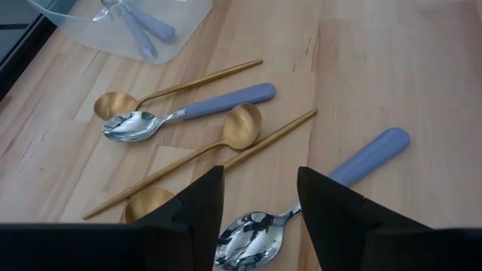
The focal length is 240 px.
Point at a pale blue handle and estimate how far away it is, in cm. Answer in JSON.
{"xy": [390, 143], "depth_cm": 18.5}
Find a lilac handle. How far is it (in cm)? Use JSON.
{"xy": [258, 93], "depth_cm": 22.9}
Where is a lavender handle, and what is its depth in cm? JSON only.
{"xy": [146, 48], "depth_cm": 28.8}
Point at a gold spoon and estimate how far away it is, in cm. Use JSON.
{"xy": [116, 102], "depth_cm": 24.7}
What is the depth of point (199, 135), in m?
0.23
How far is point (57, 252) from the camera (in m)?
0.04
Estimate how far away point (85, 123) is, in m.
0.26
